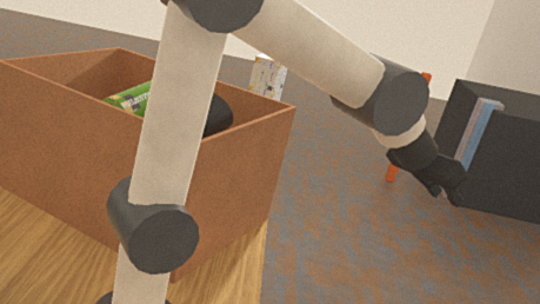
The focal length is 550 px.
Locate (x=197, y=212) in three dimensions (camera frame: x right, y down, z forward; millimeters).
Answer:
(-101, 84, 763)

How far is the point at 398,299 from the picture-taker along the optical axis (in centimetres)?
207.6

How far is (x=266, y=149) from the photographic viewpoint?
2.984 feet

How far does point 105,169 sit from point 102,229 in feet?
0.325

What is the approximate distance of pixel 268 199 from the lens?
1.007 meters

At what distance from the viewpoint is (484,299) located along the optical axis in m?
2.229

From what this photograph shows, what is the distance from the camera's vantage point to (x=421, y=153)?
2.475 ft

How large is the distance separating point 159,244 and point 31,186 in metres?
0.416

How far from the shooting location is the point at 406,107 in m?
0.692

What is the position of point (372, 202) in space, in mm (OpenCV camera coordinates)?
(505, 254, 2878)

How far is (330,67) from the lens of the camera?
0.617m

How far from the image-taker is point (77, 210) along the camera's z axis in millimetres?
834

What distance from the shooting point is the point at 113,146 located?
77.0 cm

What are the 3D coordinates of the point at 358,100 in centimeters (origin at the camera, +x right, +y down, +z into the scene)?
(10.1, -5.9, 67.4)
